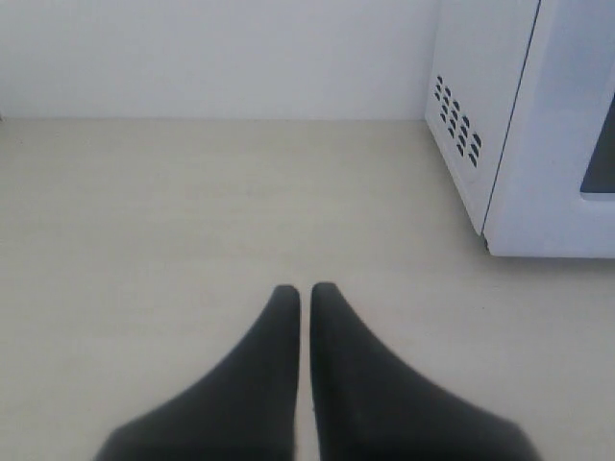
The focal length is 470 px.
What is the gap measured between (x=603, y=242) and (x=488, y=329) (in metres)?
0.098

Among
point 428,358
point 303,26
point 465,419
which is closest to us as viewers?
point 465,419

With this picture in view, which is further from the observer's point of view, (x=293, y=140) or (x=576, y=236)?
(x=293, y=140)

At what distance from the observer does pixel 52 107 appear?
58.1 centimetres

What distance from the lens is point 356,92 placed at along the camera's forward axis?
0.563m

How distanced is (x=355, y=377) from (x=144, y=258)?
0.301m

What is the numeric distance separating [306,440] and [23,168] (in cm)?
47.1

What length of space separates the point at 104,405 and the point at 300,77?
1.350 ft

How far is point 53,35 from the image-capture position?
20.94 inches

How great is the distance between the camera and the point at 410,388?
0.234 ft

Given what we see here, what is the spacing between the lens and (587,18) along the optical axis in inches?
9.27

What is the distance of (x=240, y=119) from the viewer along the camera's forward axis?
1.901ft

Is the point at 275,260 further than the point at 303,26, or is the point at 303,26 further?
the point at 303,26

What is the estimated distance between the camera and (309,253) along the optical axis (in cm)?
35.3

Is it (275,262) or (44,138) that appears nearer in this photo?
(275,262)

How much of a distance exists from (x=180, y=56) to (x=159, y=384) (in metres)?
0.399

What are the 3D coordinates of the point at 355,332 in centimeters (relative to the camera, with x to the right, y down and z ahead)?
(0.9, 2.4, 9.1)

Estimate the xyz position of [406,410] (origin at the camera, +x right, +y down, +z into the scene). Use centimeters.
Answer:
(1.3, 2.7, 6.3)

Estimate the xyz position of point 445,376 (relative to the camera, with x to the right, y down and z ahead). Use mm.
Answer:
(76, 92, 261)

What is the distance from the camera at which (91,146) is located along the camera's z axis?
0.511 metres

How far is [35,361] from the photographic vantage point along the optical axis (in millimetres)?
271

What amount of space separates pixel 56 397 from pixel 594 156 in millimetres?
325

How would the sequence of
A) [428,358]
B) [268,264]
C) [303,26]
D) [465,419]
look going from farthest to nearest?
[303,26] > [268,264] > [428,358] > [465,419]
